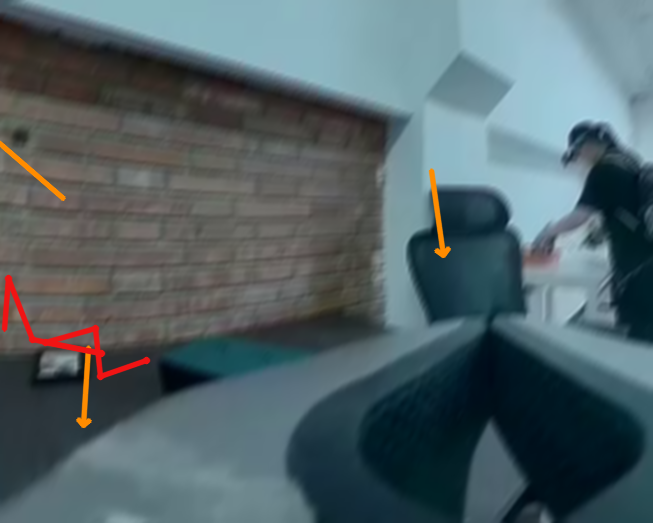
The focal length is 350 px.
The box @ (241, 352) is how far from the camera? roughly 0.717 m
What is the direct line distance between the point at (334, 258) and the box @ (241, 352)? roughly 0.516 m
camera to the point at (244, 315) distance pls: roughly 1.028 m
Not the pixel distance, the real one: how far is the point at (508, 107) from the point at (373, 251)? roughly 0.978 m
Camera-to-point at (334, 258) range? roughly 1.165 m
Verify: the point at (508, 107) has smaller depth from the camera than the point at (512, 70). no
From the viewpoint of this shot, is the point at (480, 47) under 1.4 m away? yes
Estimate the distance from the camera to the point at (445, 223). roughly 1.032 m
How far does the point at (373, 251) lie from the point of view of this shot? roughly 1.250 m
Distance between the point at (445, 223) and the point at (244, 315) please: roughly 0.625 m
